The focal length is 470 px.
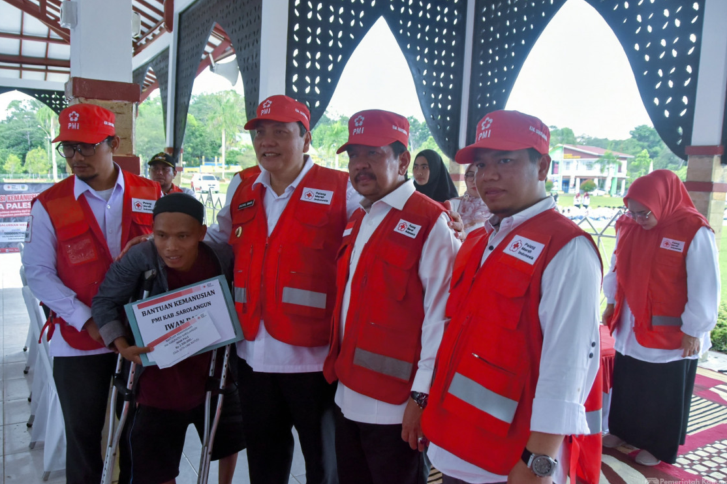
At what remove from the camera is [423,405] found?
4.92 feet

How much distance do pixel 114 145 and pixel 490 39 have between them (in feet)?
17.4

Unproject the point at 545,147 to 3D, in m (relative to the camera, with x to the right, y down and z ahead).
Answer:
(0.52, -0.27, 1.36)

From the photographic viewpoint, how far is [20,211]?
7.90 meters

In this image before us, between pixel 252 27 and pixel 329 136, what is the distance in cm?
2644

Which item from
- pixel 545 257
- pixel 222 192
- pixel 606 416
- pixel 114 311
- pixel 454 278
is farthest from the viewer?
pixel 222 192

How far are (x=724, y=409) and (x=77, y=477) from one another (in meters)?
4.57

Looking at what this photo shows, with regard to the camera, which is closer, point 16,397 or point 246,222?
point 246,222

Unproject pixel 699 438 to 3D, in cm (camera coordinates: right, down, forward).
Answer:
(240, 141, 347)

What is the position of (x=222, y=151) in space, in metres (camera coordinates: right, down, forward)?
(-11.62, -7.48, 38.59)

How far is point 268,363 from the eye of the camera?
1849mm

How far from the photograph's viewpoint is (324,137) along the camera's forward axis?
32600 millimetres

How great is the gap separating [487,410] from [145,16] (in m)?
12.5

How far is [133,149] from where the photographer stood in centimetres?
310

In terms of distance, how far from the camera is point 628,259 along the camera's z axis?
122 inches

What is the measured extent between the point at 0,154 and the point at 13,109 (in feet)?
15.4

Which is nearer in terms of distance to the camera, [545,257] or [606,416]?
[545,257]

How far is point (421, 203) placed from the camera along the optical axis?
5.53 feet

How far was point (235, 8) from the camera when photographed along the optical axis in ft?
19.3

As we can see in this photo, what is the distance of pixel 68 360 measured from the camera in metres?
1.92

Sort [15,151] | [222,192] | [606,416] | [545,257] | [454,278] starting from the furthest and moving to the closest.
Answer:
[15,151] > [222,192] > [606,416] > [454,278] > [545,257]

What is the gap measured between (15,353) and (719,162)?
6675mm

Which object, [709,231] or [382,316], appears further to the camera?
[709,231]
